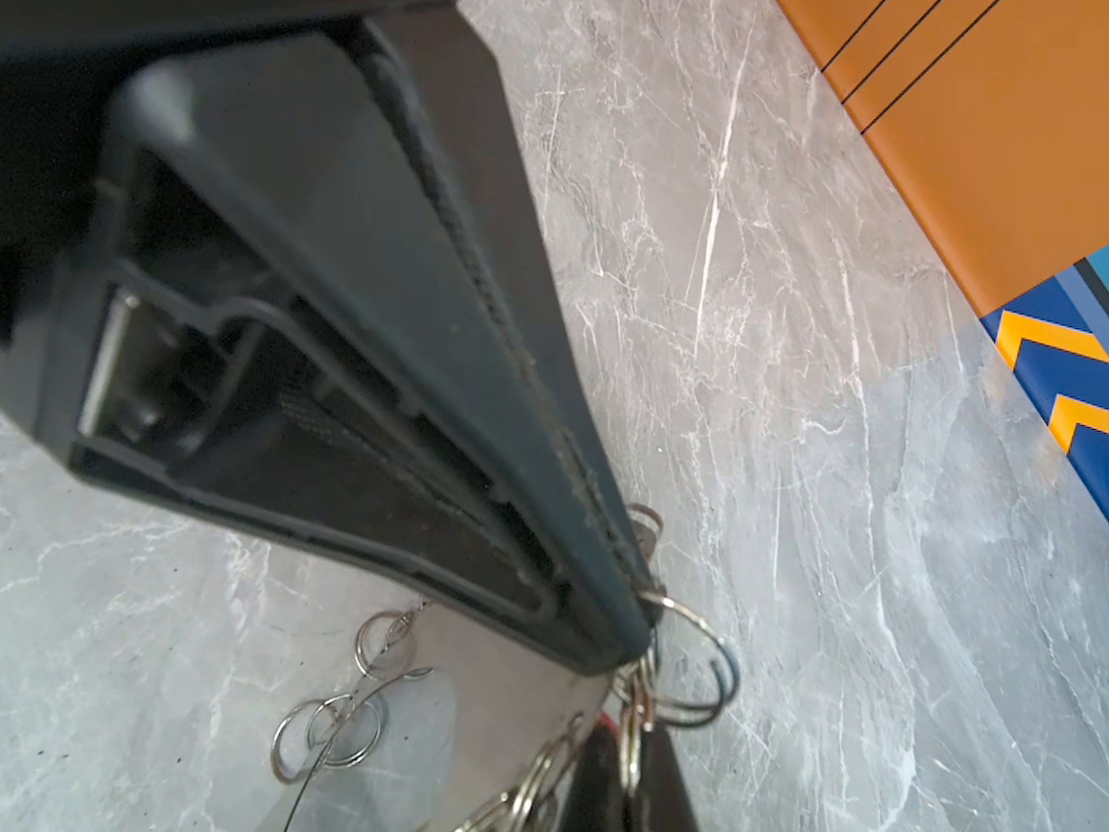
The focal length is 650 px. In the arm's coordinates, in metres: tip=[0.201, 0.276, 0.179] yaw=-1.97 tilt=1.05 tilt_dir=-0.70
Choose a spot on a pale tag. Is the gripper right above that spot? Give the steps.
Pale tag: at (376, 778)
Where the gripper would land: (396, 770)
Offset right in the image ~ -0.006 m
Offset up in the image ~ -0.001 m
Image right, in the arm's axes = (cos(yaw), sin(yaw)) = (cos(-1.97), sin(-1.97)) = (-0.389, -0.921)
Image up, in the arm's axes = (-sin(yaw), cos(yaw)) = (0.921, -0.389)
Move = offset right * image right + offset up * image up = -0.006 * (-0.389, -0.921) + (-0.001) * (0.921, -0.389) = (0.001, 0.006) m
Target = tip + move = (0.201, 0.276) + (0.001, 0.006) = (0.202, 0.282) m
Length of the move = sqrt(0.001**2 + 0.006**2) = 0.006 m
Lined up (within 0.02 m)? 0.006 < 0.02, so yes
